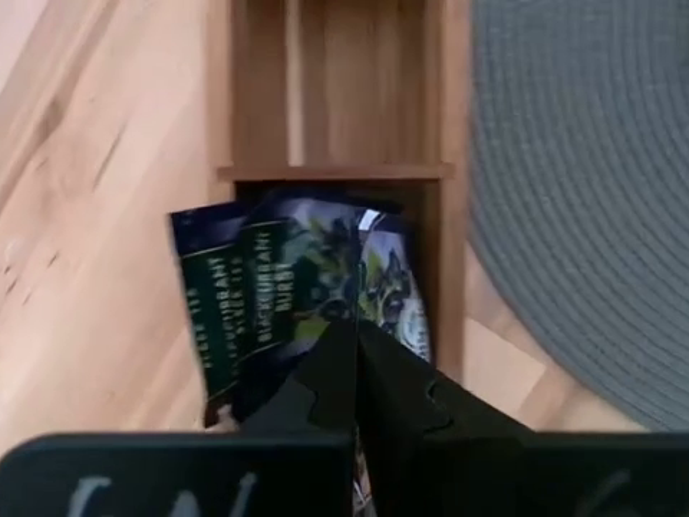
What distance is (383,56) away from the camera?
0.584 ft

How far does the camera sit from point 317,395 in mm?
68

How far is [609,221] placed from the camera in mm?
195

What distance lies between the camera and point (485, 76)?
18.7cm

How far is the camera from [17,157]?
17.8 centimetres

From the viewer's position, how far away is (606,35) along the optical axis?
0.621ft

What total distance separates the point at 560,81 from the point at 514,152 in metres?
0.033

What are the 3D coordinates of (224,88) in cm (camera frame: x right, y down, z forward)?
(-3.6, -5.0, 13.5)

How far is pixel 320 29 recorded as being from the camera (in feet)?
0.577

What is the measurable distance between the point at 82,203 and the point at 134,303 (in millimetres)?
46

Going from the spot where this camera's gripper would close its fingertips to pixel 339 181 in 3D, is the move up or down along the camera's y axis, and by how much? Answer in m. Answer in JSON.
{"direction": "up", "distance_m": 0.043}

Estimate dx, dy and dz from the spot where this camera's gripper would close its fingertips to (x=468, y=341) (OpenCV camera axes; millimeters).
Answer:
(49, 14, 86)

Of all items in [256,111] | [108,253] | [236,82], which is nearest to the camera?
[236,82]

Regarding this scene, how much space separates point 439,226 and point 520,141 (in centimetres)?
7.2

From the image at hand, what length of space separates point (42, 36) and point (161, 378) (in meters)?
0.145

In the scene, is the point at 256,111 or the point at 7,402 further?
the point at 7,402

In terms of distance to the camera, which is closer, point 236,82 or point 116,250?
point 236,82

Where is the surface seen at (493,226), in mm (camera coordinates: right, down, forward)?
(60, -13, 192)

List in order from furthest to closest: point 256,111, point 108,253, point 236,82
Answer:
point 108,253, point 256,111, point 236,82

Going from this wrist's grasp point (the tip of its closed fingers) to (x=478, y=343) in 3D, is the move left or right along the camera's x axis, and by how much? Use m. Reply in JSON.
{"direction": "right", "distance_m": 0.053}

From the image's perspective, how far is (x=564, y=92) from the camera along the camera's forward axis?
0.624 feet

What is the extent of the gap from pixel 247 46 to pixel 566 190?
135mm

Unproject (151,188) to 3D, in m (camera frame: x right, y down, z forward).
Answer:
(-0.078, -0.028, 0.183)

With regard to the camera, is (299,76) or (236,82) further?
(299,76)

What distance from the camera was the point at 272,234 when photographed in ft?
0.432

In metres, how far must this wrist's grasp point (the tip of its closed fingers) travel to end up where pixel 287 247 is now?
0.037

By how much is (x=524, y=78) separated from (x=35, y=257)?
0.210m
